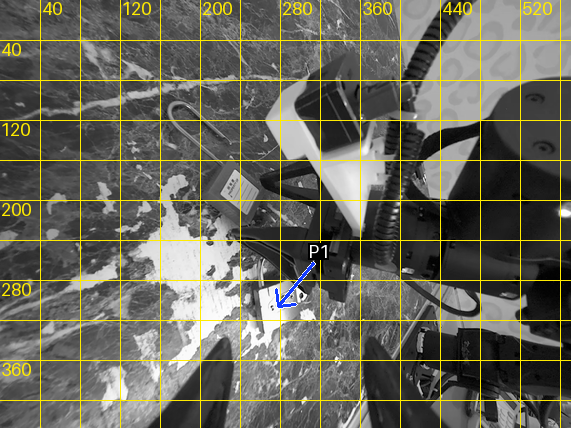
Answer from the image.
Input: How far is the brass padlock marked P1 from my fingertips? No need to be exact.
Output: 15 cm
